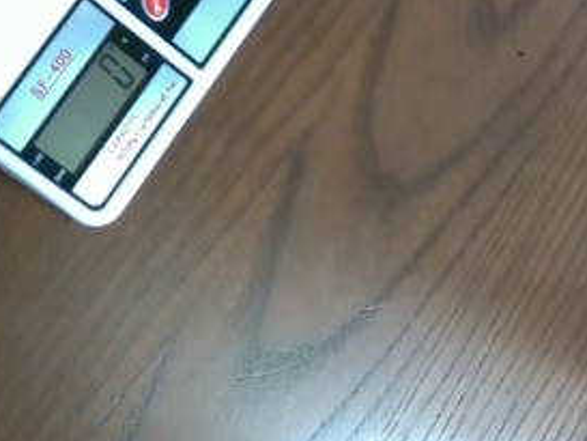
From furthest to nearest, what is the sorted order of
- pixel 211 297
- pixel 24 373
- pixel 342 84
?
pixel 342 84
pixel 211 297
pixel 24 373

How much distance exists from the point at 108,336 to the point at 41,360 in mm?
29

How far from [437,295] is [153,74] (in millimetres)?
158

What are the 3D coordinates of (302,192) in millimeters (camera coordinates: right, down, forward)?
(2, -12, 314)

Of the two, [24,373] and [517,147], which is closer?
[24,373]

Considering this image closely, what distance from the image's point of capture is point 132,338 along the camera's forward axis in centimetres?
28.0

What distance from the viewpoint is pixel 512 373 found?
1.106 ft

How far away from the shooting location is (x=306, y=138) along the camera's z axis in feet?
1.041

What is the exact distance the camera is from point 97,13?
0.892 ft

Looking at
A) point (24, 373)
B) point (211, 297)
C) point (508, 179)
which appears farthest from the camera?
point (508, 179)

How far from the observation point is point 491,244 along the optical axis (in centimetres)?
34.1

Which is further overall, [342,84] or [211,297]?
[342,84]

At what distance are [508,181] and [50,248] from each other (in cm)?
21.0

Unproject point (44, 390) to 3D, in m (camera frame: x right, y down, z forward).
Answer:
(-0.100, 0.068, 0.265)

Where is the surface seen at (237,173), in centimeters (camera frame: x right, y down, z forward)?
(-2.5, -2.0, 30.5)

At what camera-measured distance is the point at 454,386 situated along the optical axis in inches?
12.86

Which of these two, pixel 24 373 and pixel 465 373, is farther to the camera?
pixel 465 373

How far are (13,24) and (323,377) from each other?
19.2 cm

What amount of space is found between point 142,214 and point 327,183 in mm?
83

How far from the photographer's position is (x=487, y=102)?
0.350 meters

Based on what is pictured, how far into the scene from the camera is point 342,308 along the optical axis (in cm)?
31.3

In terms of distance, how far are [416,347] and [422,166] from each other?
81 millimetres

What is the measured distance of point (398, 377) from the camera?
31.8cm
